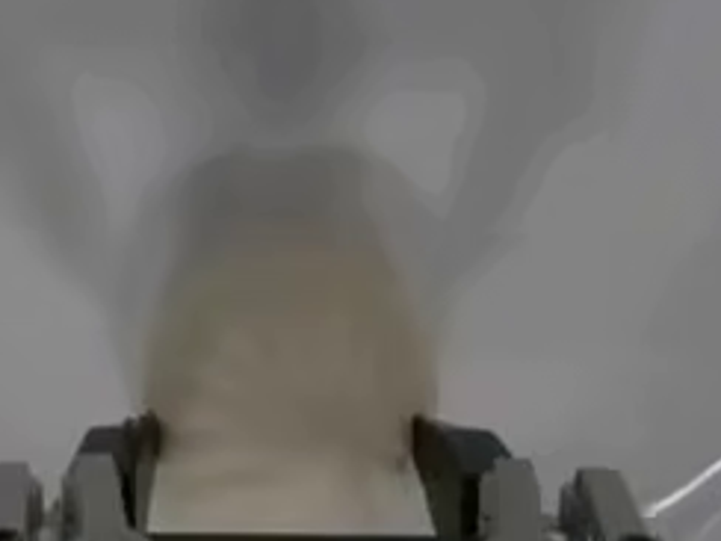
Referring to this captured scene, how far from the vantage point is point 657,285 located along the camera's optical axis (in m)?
0.28

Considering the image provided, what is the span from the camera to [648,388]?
0.947 ft

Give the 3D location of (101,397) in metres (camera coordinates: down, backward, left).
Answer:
(0.033, -0.252, 0.068)

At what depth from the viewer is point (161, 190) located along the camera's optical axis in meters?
0.24

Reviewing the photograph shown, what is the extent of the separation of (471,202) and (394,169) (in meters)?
0.02

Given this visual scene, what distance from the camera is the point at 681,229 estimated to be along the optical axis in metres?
0.28

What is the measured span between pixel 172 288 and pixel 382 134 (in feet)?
0.22

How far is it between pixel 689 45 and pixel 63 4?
16.2 cm

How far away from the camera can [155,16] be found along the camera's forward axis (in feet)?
0.76

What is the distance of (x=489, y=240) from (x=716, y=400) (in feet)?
0.28

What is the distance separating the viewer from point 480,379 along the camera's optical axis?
0.907 ft

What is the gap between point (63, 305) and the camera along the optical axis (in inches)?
9.61

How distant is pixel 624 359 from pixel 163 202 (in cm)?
13.6

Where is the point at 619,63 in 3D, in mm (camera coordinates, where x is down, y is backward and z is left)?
(-54, -264, -67)

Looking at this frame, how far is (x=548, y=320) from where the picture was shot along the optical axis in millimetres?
277

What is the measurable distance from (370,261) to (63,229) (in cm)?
7.9

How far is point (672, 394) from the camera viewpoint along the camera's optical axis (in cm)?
29.1

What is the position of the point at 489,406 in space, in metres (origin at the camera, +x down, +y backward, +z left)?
(0.037, -0.279, -0.034)

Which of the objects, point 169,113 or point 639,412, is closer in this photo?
point 169,113
